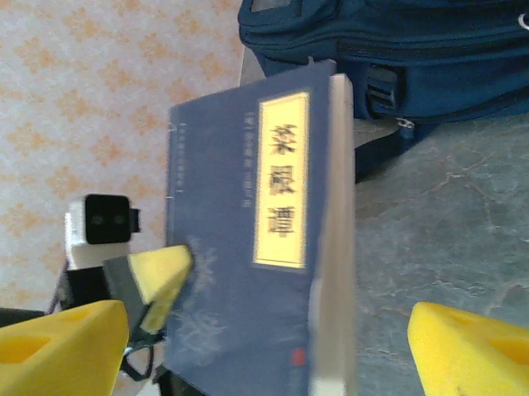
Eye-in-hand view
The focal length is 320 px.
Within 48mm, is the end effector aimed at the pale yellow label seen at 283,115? yes
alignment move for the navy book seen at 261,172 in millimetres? 4mm left, 4mm up
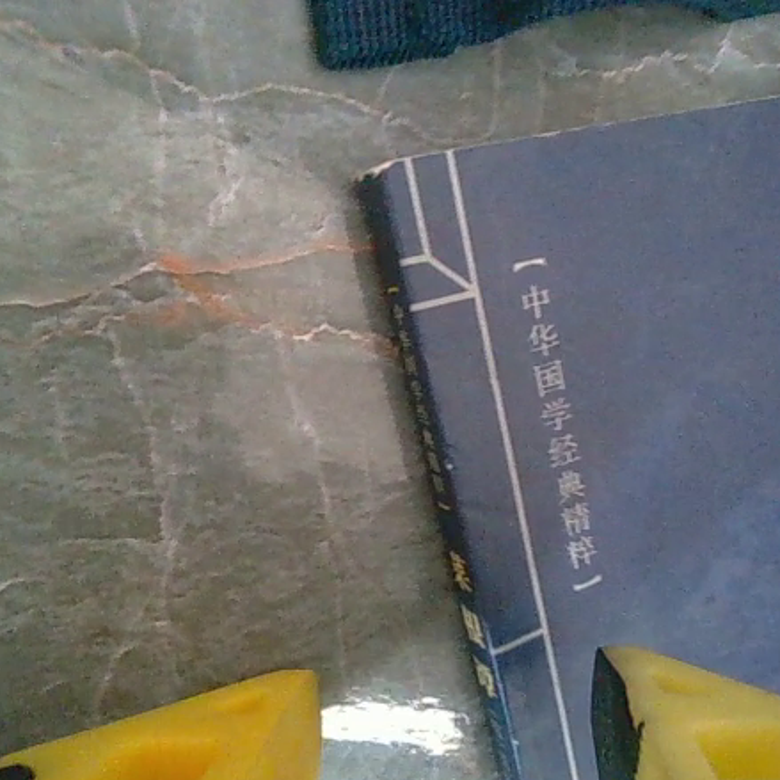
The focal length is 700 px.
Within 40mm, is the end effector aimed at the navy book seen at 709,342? no
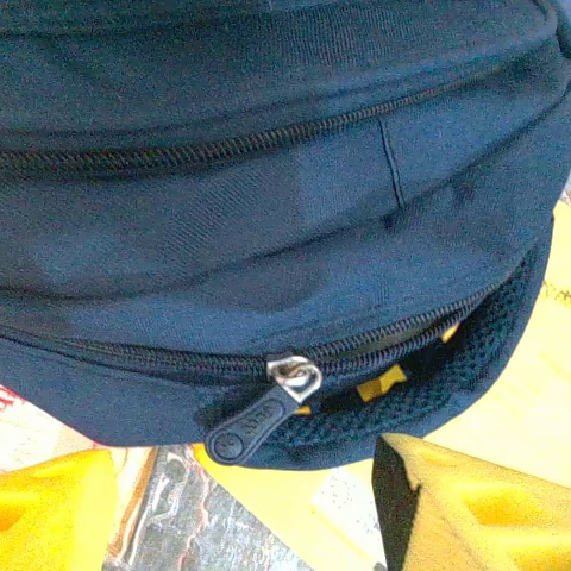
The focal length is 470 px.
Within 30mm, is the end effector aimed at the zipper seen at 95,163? no
